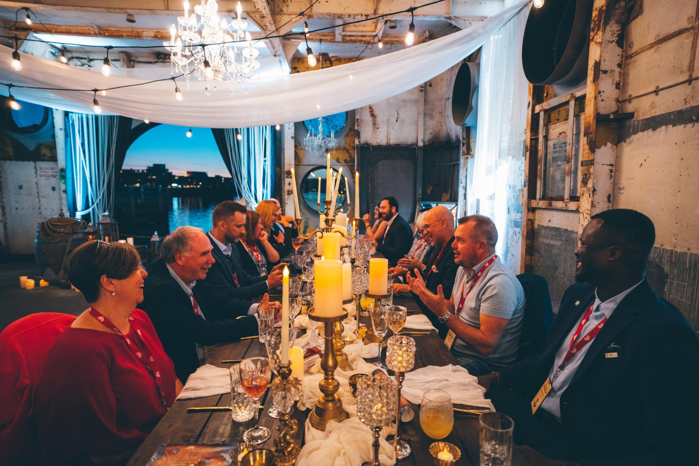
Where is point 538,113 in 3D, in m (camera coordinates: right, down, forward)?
(1.81, -1.14, 3.45)

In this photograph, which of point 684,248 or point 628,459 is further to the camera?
point 684,248

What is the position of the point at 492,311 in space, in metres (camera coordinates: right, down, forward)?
(0.82, 0.45, 2.07)

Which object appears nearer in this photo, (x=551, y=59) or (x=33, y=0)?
(x=551, y=59)

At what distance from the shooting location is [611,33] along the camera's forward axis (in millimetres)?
2309

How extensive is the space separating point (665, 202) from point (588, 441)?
1.36 m

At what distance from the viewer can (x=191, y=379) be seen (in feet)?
5.13

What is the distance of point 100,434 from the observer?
1.34 metres

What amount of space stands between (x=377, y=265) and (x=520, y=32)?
338 cm

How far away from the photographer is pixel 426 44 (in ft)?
11.6

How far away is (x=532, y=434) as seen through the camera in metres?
1.70

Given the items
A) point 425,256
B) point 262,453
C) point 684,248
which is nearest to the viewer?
point 262,453

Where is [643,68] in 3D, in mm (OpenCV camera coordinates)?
(1754, -977, 2152)

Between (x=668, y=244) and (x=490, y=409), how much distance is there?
1.43 metres

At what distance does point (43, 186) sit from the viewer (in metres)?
8.23

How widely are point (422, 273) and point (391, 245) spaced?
61.7 inches

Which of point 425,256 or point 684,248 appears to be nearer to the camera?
point 684,248

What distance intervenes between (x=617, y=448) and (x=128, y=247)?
7.12 feet

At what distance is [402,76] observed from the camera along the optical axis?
3773 millimetres

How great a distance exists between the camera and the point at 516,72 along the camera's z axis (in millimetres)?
3932

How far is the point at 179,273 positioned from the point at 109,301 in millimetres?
668

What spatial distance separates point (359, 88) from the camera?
153 inches

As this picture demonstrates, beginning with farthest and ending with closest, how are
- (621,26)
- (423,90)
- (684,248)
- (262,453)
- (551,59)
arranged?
(423,90), (551,59), (621,26), (684,248), (262,453)
